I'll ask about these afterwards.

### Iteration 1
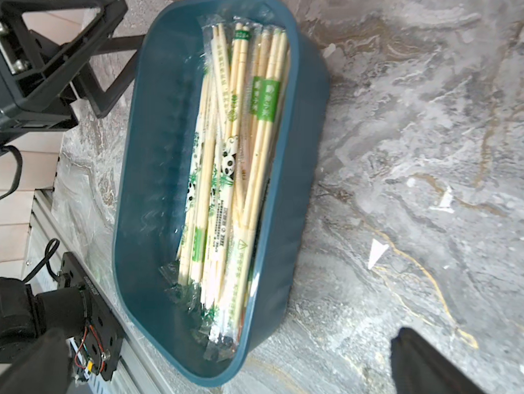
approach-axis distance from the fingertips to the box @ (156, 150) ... 0.226 m.
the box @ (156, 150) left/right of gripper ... Left.

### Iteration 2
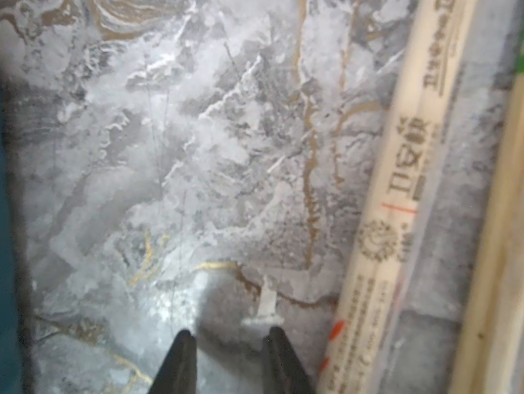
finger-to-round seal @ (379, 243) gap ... 0.048 m.
